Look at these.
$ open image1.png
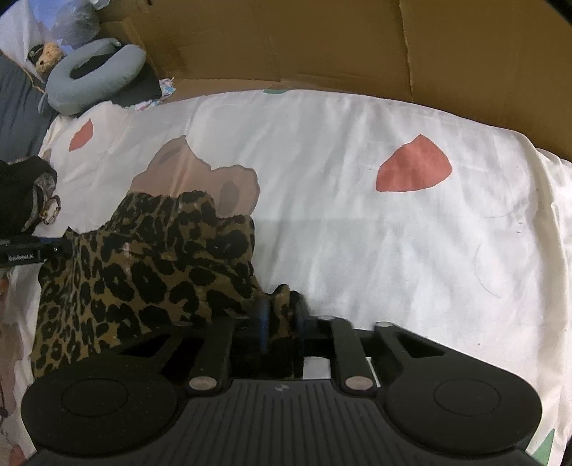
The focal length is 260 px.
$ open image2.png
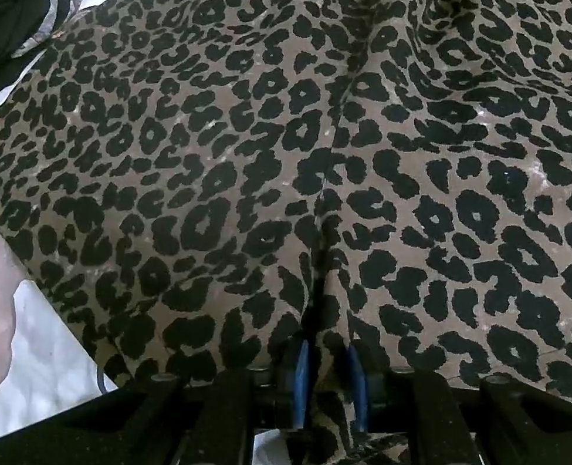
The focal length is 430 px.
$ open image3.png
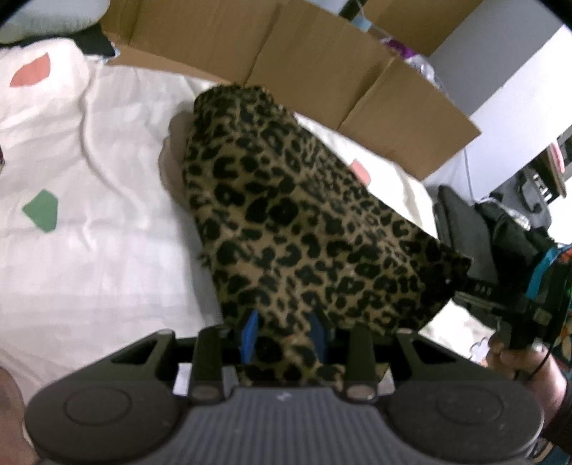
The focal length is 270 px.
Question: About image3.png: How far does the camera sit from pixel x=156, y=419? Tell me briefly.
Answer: Estimated at 4.4 cm.

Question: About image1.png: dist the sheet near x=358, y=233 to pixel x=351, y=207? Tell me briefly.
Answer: They're about 2.4 cm apart.

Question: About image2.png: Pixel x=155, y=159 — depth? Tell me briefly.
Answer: About 27.5 cm from the camera.

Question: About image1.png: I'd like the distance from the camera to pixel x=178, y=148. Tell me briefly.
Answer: That's 29.0 cm.

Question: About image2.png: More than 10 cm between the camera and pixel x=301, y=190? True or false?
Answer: True.

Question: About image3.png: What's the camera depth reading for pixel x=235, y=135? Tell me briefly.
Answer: About 24.6 cm.

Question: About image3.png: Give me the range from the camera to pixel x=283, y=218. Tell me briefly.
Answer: I'd estimate 25.2 cm.

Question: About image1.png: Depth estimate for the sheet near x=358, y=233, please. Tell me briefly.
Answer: 18.1 cm from the camera.

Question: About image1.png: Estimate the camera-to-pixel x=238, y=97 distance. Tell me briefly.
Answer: I'd estimate 31.6 cm.

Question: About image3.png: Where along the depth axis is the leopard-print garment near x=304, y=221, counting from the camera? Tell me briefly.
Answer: About 25.5 cm.

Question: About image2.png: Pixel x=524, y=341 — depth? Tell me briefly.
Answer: Its depth is about 17.4 cm.

